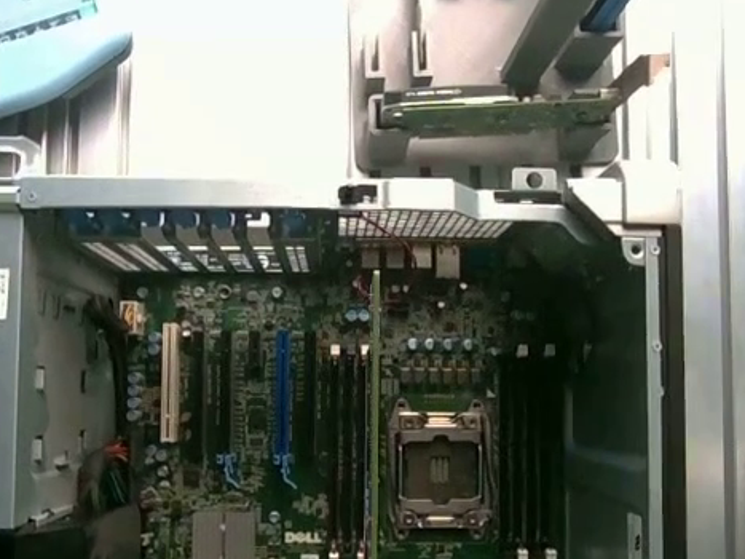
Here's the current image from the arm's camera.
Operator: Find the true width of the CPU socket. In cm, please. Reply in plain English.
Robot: My estimate is 7.3 centimeters.
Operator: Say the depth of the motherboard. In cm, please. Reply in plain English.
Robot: Roughly 46.7 centimeters from the viewpoint.
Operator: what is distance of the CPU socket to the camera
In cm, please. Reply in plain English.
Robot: The CPU socket sits about 46.5 centimeters away.
